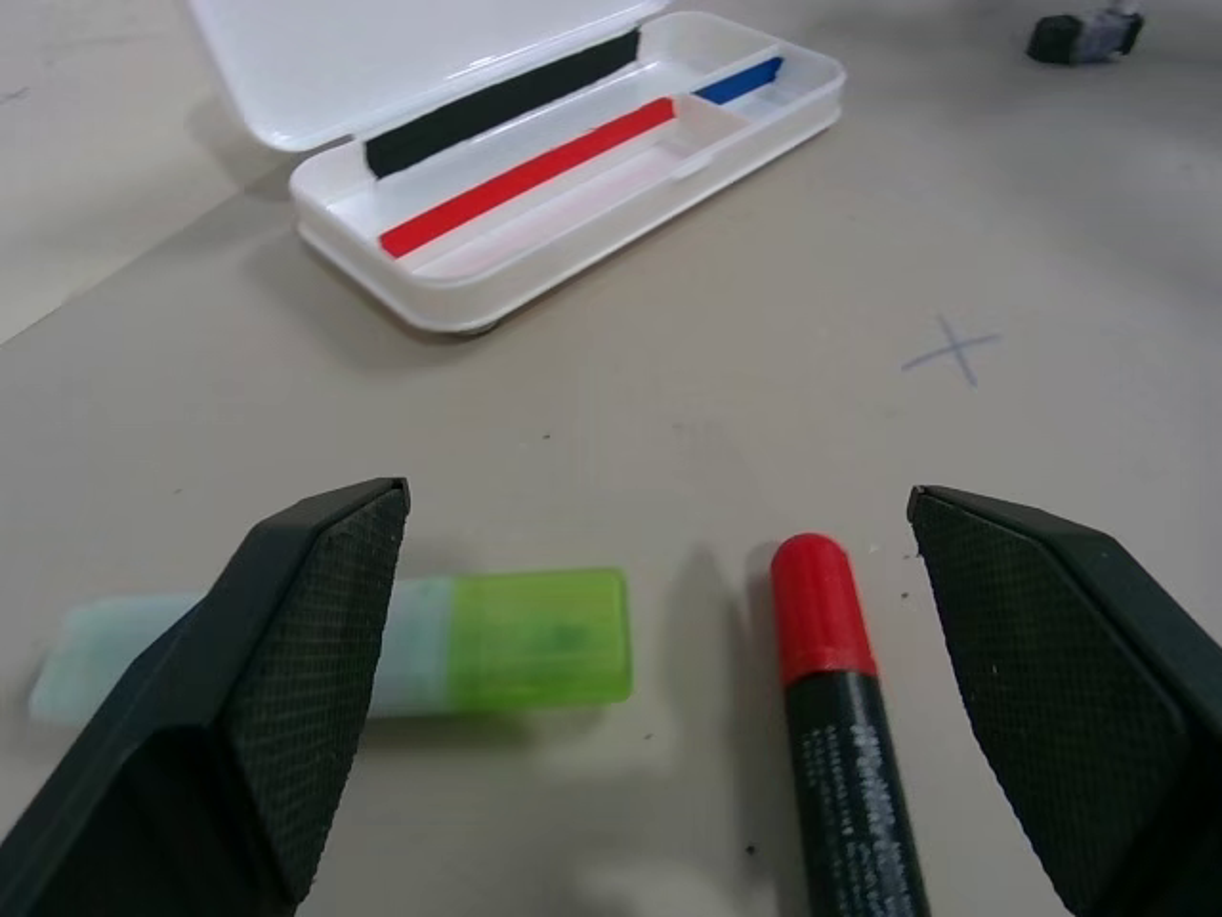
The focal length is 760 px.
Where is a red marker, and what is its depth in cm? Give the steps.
Location: (841, 736)
Edges: (788, 736), (886, 722)
Apparent size = √((886 − 788)² + (736 − 722)²) = 99 px
Real size ≈ 1.7 cm
Distance from the camera = focal length × real size / apparent size = 760 × 1.7 / 99 = 13.1 cm
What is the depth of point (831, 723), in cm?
12.7
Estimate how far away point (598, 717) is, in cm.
14.1
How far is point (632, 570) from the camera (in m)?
0.16
